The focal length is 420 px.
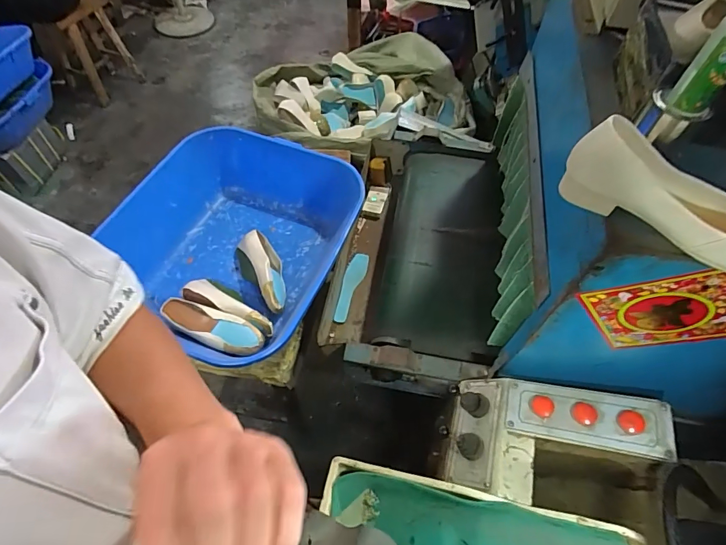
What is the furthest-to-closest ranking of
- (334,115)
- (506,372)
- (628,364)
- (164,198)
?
(334,115) > (164,198) > (506,372) > (628,364)

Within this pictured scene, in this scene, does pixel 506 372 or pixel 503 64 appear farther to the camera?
pixel 503 64

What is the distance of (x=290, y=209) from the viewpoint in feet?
3.85

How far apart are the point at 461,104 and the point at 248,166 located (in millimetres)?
1004

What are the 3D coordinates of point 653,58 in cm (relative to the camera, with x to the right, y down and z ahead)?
(35.3, -26.0, 50.6)

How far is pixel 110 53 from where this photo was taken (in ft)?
7.35

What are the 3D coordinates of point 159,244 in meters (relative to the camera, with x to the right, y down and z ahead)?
(-0.516, -0.070, 1.055)

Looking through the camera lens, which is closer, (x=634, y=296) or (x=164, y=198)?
(x=634, y=296)

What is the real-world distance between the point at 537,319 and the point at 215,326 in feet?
2.10

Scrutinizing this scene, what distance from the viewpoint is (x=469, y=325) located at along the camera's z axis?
88.8 centimetres

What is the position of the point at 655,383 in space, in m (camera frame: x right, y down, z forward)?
(0.472, 0.178, 0.671)

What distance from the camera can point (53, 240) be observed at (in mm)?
323

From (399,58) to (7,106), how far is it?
165.8 centimetres

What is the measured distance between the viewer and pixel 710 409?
2.323 ft

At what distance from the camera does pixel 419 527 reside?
2.194 feet

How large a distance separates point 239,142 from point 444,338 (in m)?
0.74

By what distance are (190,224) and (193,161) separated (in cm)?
16.9

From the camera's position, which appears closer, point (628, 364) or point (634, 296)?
point (634, 296)

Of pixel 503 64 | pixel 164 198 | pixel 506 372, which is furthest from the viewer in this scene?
pixel 503 64

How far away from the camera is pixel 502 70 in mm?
1545

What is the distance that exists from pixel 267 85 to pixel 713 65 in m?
1.83

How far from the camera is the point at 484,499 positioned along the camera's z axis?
0.55 m

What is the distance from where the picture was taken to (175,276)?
1.05 metres
